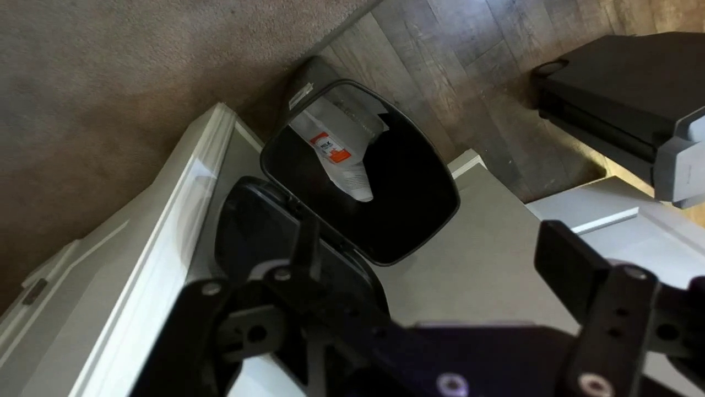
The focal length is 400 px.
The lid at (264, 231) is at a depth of 72.2 cm.
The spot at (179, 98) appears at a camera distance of 120.0 cm.
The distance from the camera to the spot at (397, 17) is 120.6 cm.
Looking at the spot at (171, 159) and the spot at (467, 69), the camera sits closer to the spot at (171, 159).
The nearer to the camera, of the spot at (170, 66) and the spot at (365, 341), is the spot at (365, 341).
